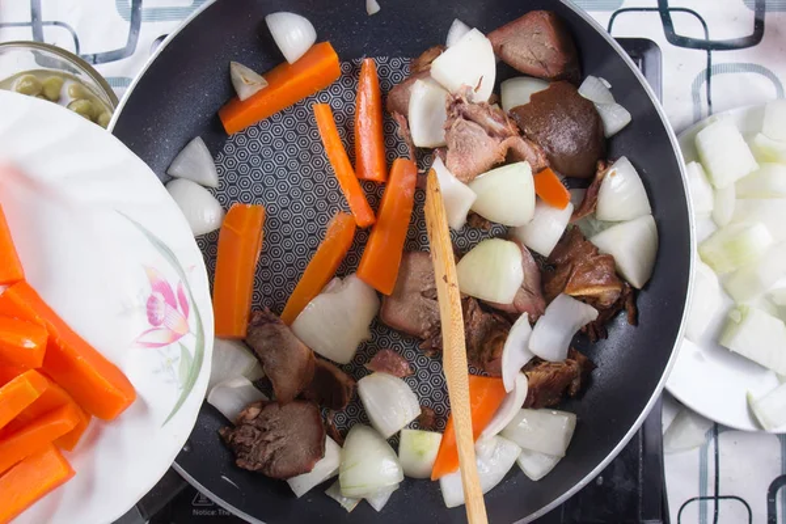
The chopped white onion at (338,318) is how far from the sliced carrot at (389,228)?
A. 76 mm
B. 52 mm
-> B
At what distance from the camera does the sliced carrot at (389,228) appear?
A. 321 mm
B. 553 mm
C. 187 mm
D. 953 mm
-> B
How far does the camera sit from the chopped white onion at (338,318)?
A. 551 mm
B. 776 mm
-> A
